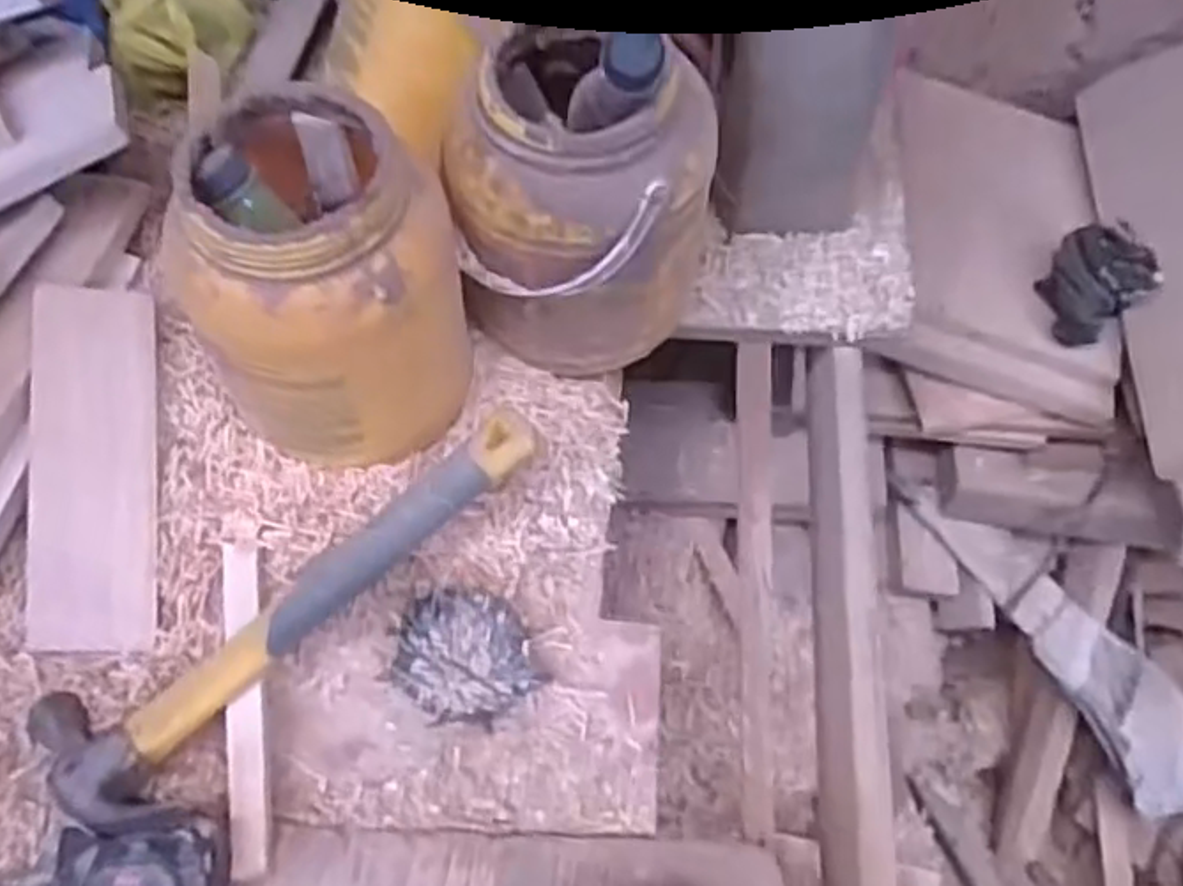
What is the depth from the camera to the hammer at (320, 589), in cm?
59.5
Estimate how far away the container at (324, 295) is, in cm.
60.1
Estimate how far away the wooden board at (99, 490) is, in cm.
63.4
